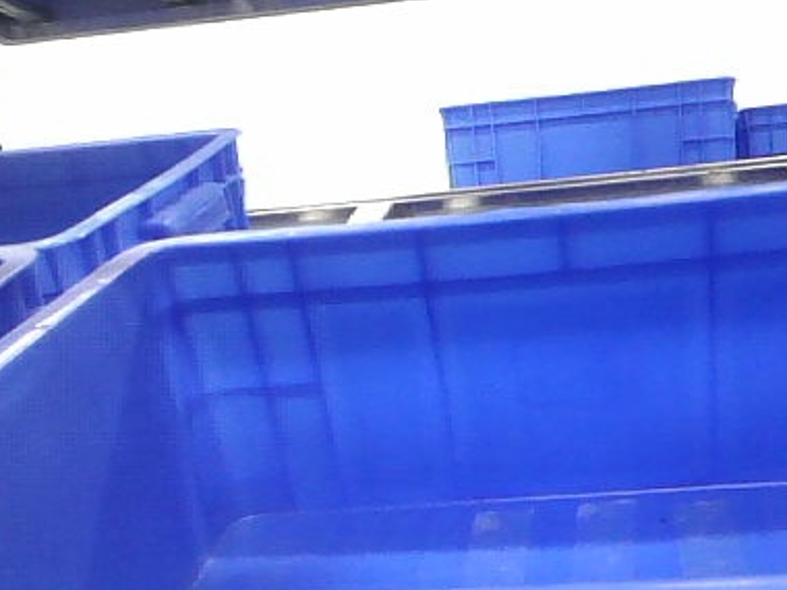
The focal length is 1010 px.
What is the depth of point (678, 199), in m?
0.467
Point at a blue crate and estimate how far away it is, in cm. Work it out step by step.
Pixel: (653, 125)
Opposite edges: (447, 148), (734, 118)
Size in pixels = sqrt((734 - 447)^2 + (148 - 118)^2) = 289 px
Real size: about 39.5 cm
Distance = focal length * real size / size in pixels = 1010 * 39.5 / 289 = 138.0 cm
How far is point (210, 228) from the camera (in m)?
0.708
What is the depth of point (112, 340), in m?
0.454
